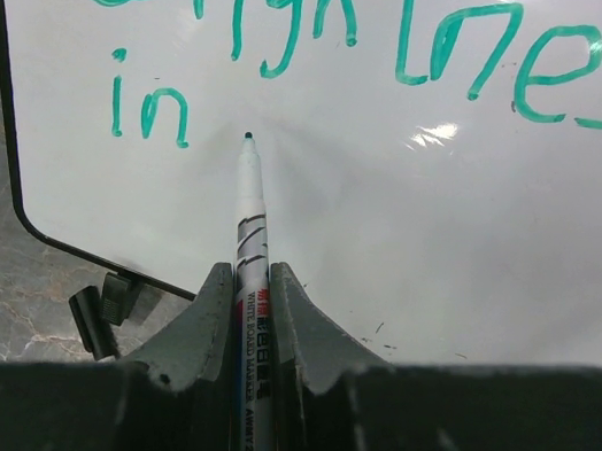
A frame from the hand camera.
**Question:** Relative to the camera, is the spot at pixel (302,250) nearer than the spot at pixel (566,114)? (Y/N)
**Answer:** N

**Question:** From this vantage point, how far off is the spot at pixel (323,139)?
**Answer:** 19.6 cm

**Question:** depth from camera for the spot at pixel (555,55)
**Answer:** 16.3 cm

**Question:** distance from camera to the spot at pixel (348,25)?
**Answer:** 17.0 cm

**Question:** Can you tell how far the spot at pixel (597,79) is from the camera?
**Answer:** 16.4 cm

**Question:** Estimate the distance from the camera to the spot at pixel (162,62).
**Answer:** 19.0 cm

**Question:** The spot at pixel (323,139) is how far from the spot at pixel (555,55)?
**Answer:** 8.2 cm

